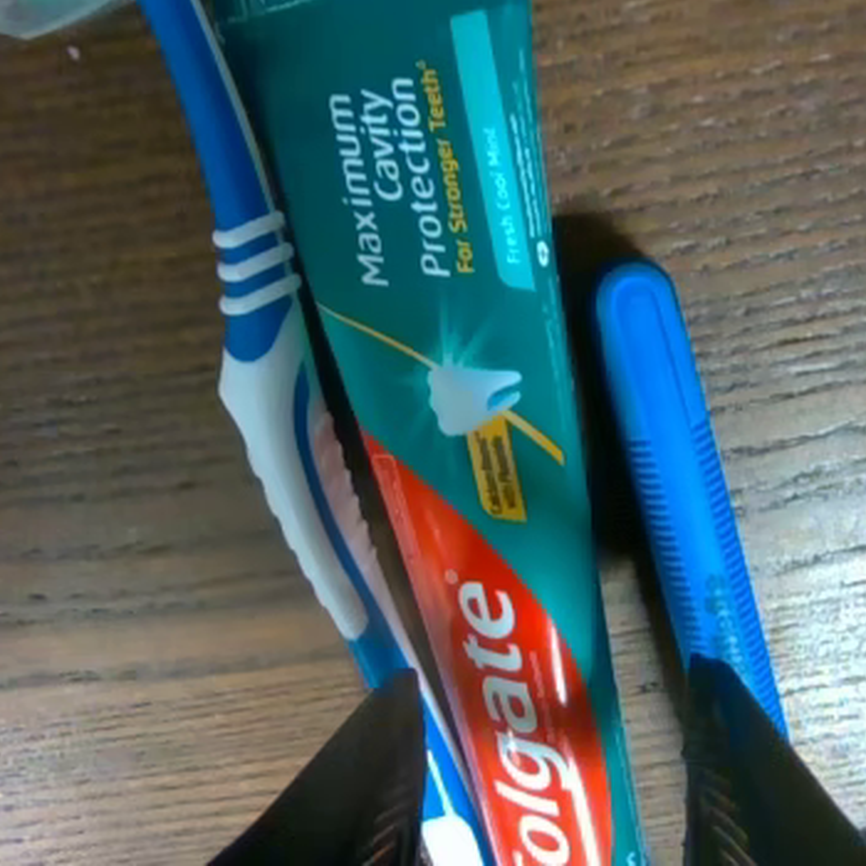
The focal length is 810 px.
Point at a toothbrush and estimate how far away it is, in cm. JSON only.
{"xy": [649, 369], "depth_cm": 9.2}
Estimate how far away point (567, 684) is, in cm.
9.6
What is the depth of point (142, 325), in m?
0.101
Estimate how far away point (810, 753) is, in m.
0.123
